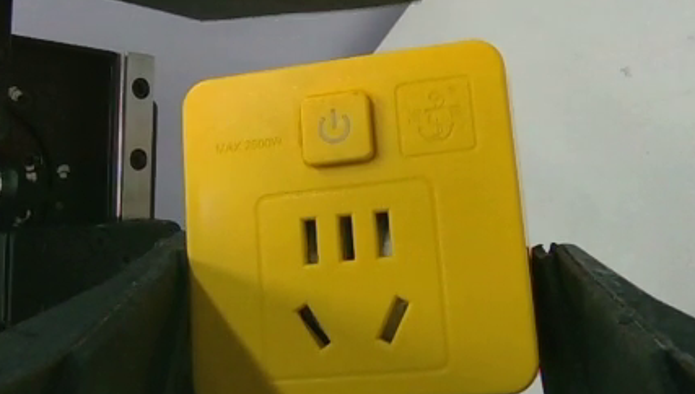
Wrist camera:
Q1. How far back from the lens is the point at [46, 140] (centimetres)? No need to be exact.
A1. Close to 19 cm.

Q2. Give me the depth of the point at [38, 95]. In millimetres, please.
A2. About 184 mm from the camera.

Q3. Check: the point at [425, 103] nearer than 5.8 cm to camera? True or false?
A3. False

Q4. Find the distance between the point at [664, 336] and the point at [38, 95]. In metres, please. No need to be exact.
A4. Approximately 0.16 m.

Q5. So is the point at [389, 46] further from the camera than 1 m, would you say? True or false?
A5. False

